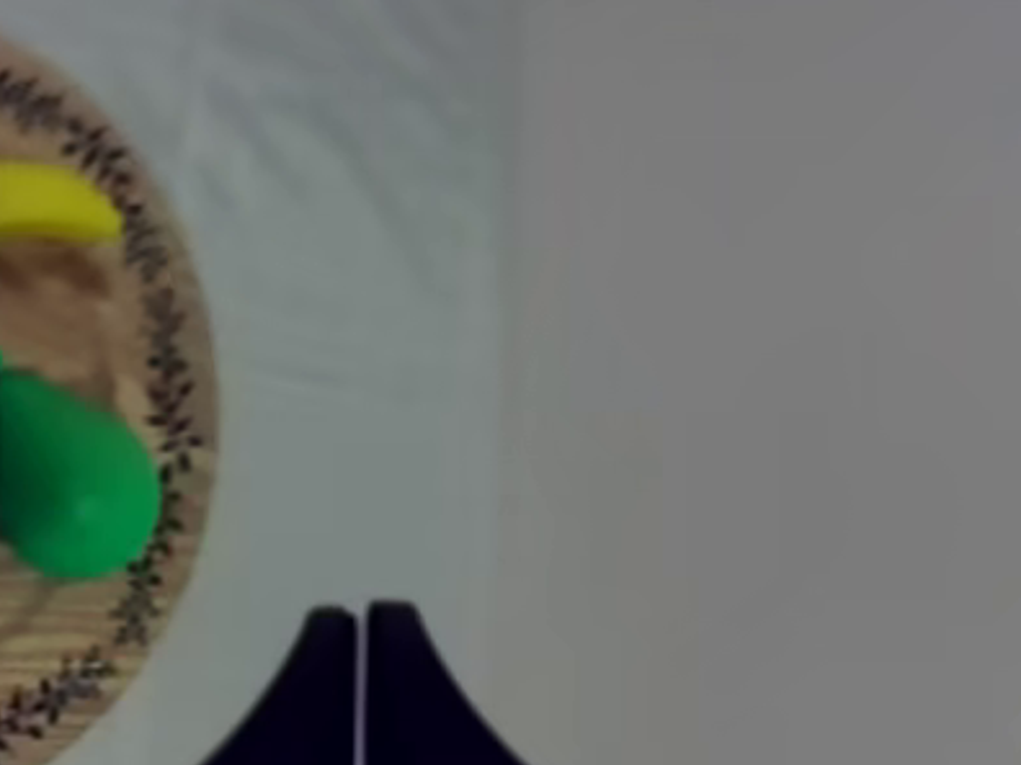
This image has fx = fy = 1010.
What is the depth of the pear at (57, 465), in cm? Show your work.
True span: about 5.8 cm
Edge pixels: (17, 553), (87, 403)
Apparent span = sqrt((87 - 17)^2 + (553 - 403)^2) = 166 px
Distance = focal length * true span / apparent span = 1010 * 5.8 / 166 = 35.3 cm
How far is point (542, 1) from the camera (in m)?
0.580
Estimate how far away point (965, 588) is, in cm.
41.1
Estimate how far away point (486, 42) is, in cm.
56.8
